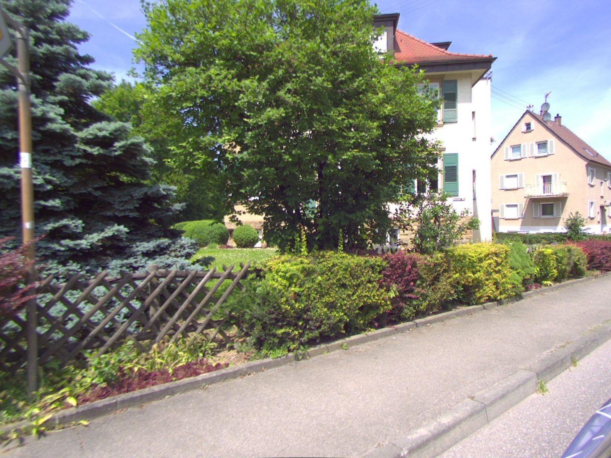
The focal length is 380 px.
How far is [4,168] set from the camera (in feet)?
12.3

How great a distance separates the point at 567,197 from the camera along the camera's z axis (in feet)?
108

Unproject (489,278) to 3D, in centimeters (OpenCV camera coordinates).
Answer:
(301, 78, 621)

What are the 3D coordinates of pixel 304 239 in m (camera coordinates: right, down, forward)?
(-0.01, 0.14, 5.18)

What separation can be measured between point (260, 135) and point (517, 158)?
3790cm

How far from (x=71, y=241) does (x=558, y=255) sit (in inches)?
371

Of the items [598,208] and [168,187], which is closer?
[168,187]

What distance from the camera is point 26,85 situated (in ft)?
8.46

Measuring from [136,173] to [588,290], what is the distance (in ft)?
29.0

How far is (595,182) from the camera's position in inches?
1293

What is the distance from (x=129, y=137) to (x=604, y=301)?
26.9 ft

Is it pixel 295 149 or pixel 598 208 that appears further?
pixel 598 208

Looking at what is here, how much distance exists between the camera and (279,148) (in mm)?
4084

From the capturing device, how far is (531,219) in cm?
3498

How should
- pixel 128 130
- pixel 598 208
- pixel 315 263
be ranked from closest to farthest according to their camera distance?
pixel 315 263 → pixel 128 130 → pixel 598 208

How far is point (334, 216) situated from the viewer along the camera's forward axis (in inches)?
191

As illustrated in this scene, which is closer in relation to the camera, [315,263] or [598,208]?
[315,263]

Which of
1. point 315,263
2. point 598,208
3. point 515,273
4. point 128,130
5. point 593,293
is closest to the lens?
point 315,263

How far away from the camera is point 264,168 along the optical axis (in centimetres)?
406

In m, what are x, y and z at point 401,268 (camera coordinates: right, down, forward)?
(1.21, 0.48, 4.79)

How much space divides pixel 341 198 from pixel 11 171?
3.79 m

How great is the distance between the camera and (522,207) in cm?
3552

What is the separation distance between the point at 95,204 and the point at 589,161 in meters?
37.8
